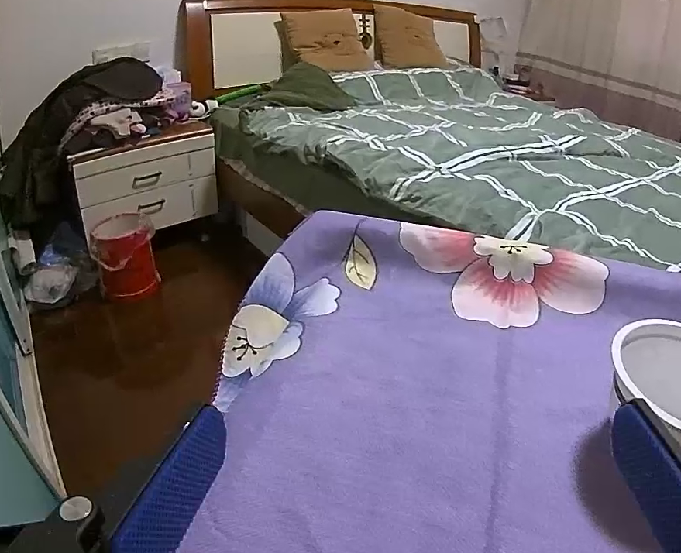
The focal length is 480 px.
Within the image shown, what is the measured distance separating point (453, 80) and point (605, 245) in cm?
177.6

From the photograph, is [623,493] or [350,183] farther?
[350,183]

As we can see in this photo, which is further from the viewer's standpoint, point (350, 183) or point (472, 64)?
point (472, 64)

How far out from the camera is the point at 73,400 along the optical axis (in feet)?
3.984

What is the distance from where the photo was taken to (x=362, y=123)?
1.503m

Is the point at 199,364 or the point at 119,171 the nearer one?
the point at 199,364

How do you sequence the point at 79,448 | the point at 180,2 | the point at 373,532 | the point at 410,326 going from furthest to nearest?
the point at 180,2, the point at 79,448, the point at 410,326, the point at 373,532

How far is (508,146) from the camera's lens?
129.1 cm

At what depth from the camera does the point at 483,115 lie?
177.5 centimetres

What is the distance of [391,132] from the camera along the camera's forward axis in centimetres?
142.2

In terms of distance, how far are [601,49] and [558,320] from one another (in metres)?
3.200

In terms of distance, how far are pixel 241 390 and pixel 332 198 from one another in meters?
1.043

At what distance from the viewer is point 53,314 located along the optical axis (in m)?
1.546

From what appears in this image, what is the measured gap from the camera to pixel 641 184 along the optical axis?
1.159 m

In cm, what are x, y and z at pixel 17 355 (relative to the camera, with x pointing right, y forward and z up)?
(-103.3, 123.9, -24.2)

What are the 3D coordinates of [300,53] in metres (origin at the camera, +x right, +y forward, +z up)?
(-0.204, 1.985, 0.997)

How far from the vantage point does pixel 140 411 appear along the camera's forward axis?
1201 mm

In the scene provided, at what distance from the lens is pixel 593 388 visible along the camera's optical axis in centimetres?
25.5

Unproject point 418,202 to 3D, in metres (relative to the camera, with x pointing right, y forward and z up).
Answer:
(0.171, 1.034, 0.164)

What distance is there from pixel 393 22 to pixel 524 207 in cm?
183.8

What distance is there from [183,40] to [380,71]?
93.1cm

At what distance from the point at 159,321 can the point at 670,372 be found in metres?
1.541

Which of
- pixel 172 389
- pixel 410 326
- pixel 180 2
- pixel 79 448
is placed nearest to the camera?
pixel 410 326
